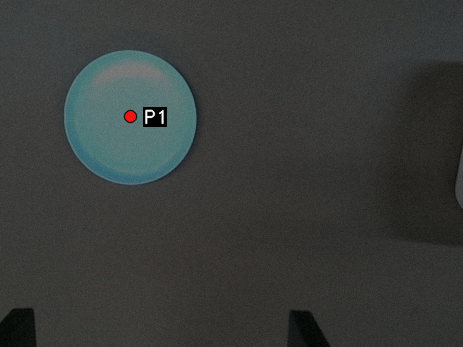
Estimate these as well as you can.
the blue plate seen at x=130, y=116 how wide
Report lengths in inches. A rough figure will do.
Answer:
7 inches
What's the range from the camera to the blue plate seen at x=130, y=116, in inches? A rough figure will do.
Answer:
24 inches
